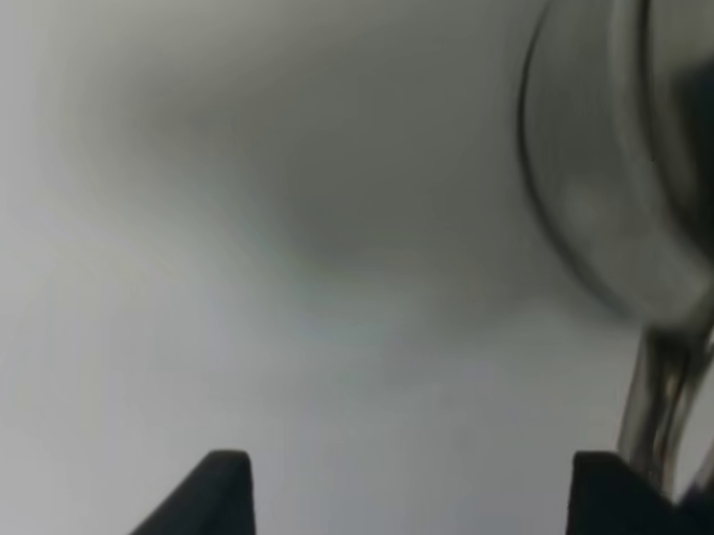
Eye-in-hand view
The point at (x=116, y=517) has a depth from the camera of 199 mm.
The camera's distance to the point at (x=558, y=495) comes out to 181 mm.
The segment joining the point at (x=116, y=517) and the point at (x=331, y=213) has a length of 88 mm.
The point at (x=296, y=35) appears at a camera distance of 180 mm.
Seen from the camera, the point at (x=302, y=411) lies at a depth of 189 mm.
